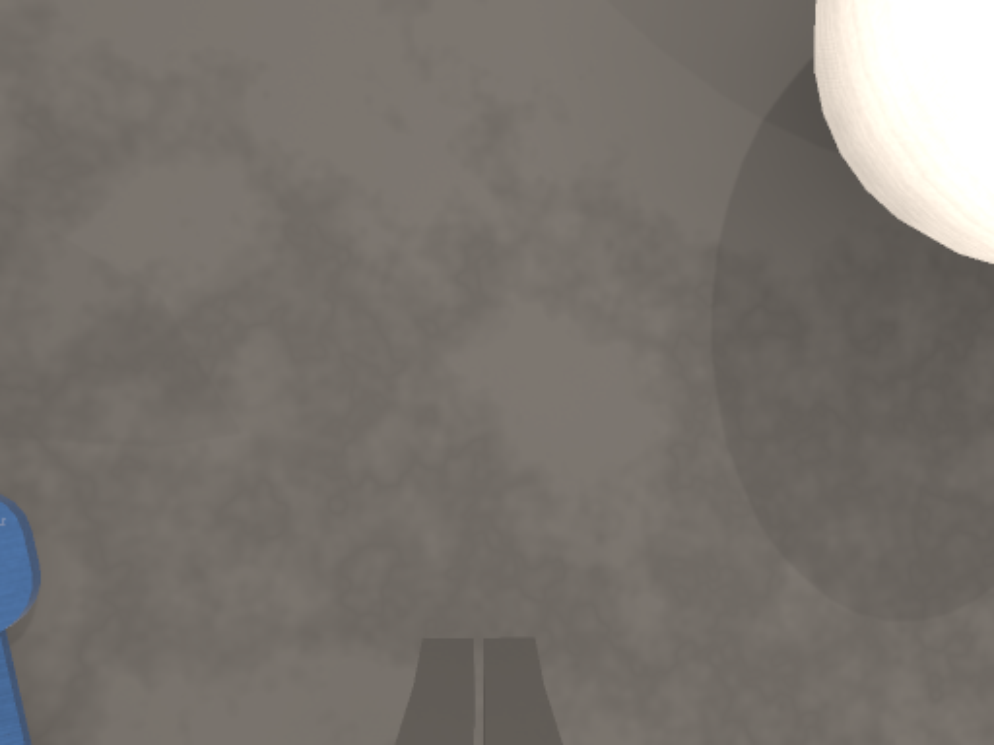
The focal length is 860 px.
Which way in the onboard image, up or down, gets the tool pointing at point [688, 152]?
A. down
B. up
B.
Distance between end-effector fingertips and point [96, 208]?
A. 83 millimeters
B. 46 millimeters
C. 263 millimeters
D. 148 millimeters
A.
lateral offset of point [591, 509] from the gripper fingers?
17 millimeters right
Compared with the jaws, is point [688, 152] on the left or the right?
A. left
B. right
B.
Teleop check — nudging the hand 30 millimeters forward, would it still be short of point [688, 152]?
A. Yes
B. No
A.
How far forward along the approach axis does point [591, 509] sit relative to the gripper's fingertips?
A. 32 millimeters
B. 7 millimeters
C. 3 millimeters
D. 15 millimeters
A.
